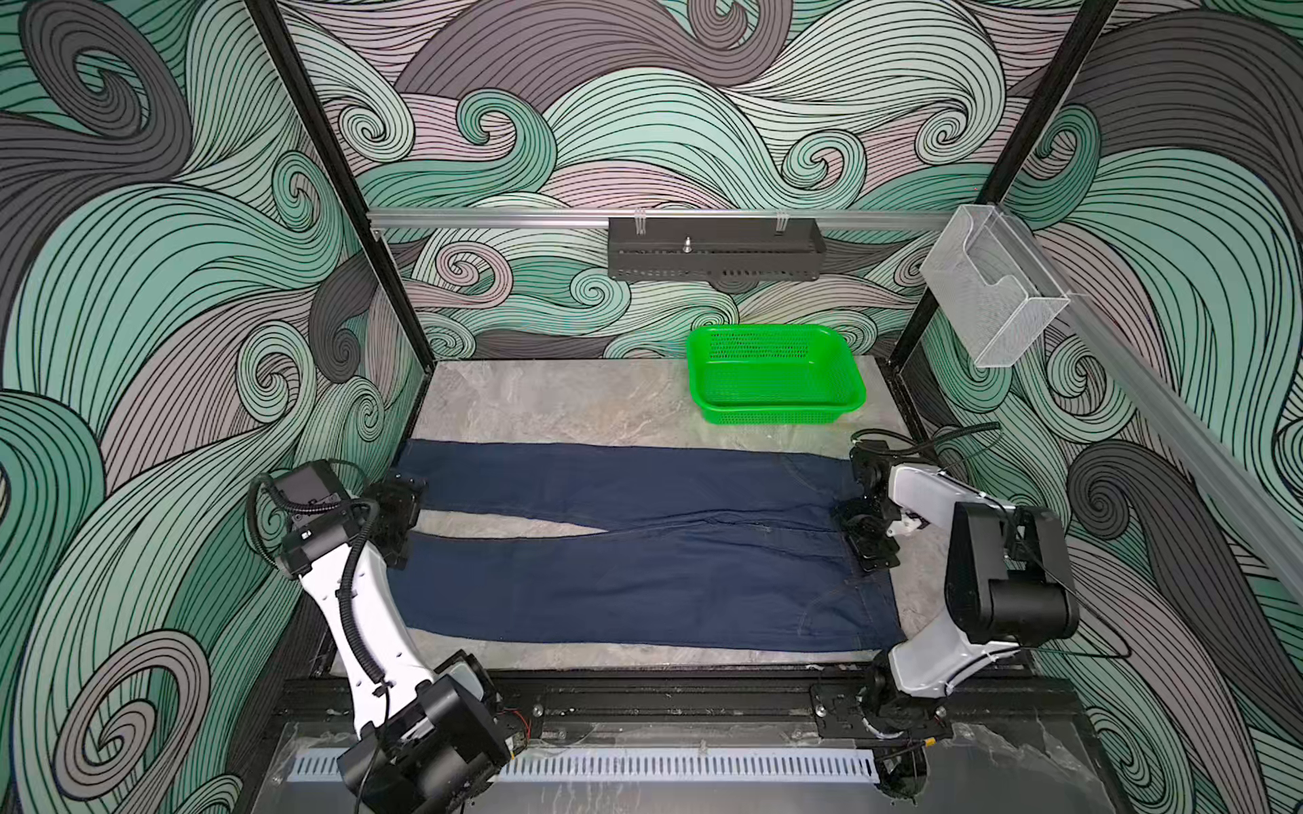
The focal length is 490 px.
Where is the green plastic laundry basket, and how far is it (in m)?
(738, 374), 1.220 m
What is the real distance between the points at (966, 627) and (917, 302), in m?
0.877
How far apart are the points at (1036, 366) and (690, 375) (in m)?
0.628
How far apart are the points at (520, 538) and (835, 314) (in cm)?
88.6
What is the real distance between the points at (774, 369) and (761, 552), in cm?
52.4
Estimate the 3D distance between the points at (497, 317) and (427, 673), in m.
0.909
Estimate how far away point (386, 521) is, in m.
0.635
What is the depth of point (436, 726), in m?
0.386
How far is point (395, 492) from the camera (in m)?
0.669
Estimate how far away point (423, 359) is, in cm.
126.0
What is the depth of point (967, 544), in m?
0.491
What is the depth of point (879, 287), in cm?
113.9
